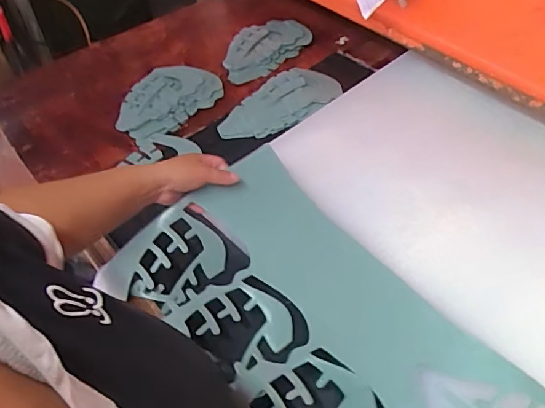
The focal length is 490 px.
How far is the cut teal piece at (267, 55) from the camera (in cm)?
103.0
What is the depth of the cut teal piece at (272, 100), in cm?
88.0
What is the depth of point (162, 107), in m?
0.911
